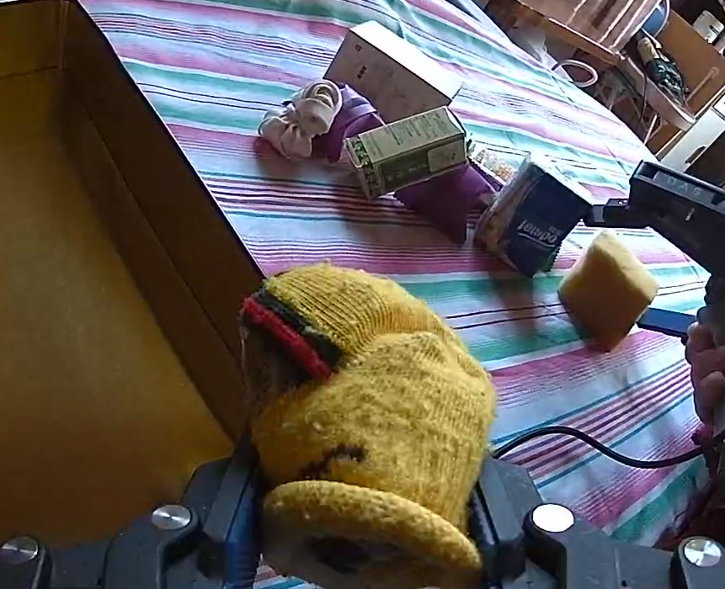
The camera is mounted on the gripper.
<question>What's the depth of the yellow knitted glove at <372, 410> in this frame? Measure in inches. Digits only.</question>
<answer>3.4</answer>
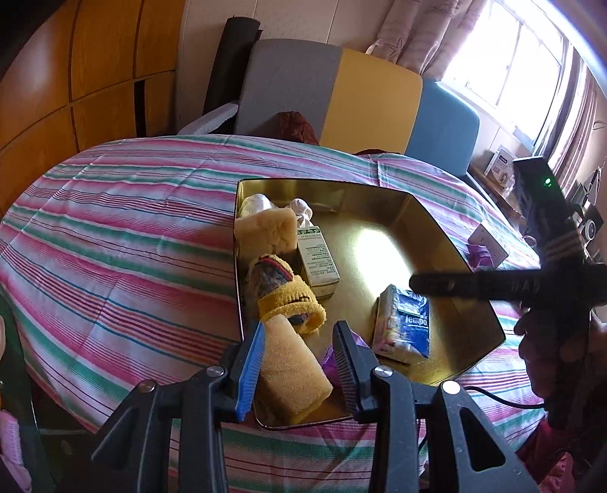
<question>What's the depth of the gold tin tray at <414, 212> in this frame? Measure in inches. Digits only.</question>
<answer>13.3</answer>
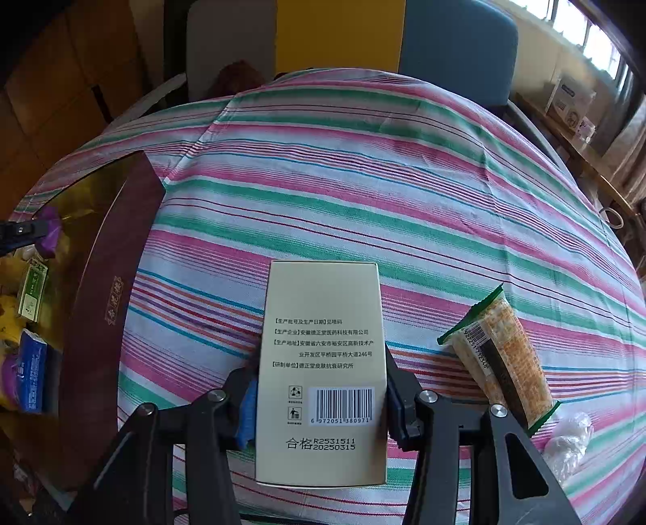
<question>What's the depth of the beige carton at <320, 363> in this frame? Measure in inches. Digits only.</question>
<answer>3.6</answer>
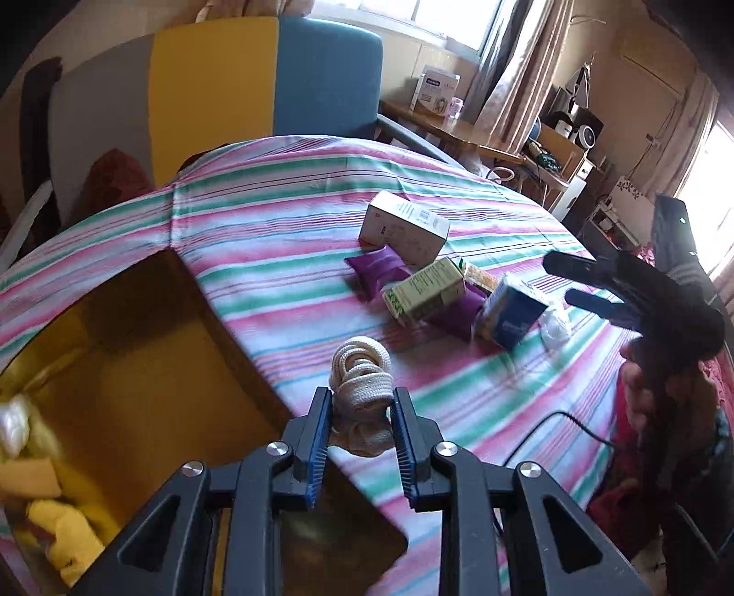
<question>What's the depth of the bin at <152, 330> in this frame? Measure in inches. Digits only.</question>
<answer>7.9</answer>
